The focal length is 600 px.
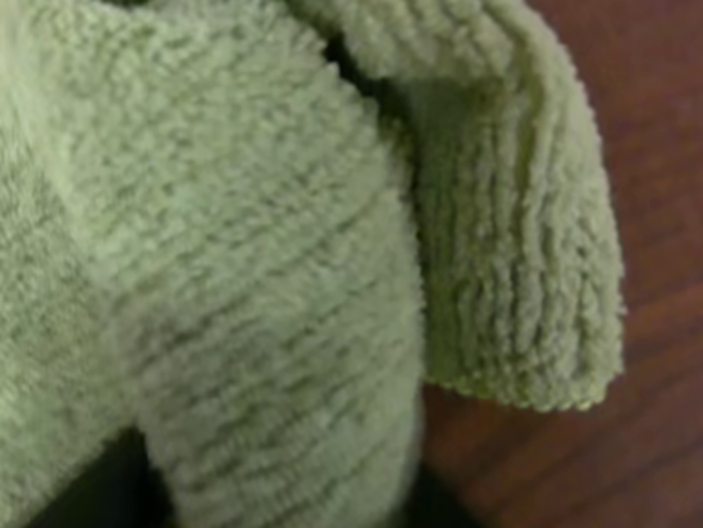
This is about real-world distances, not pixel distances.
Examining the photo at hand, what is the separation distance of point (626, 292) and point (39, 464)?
0.349 feet

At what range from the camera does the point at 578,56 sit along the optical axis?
12.4 cm

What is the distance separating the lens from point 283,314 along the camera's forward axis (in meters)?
0.072

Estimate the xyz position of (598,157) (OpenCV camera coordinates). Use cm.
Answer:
(3.2, -1.4, 8.3)

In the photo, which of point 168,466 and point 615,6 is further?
point 615,6

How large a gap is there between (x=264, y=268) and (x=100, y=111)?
0.028 m

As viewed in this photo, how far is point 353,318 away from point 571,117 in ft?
0.119

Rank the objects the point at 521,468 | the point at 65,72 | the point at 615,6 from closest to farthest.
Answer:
the point at 65,72
the point at 521,468
the point at 615,6

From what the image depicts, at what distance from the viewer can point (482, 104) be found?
0.076m

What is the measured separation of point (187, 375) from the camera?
7.2 centimetres

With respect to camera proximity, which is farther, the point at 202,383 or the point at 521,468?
the point at 521,468

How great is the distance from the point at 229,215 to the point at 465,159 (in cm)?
3.1

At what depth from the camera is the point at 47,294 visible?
10.0 centimetres

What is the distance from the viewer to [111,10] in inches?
2.82

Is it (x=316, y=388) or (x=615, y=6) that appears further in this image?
(x=615, y=6)

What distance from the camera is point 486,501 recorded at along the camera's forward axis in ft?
0.341

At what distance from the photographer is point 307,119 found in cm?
7.3

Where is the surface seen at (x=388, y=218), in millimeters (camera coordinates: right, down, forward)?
(4, -6, 77)

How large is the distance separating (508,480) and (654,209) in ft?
0.181

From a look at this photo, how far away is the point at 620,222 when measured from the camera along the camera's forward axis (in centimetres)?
11.6

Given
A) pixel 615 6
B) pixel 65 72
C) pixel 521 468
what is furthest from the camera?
pixel 615 6

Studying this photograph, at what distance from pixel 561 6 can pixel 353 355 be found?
0.302ft

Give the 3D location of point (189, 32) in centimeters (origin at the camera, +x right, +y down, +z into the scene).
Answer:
(-2.0, -2.8, 7.0)
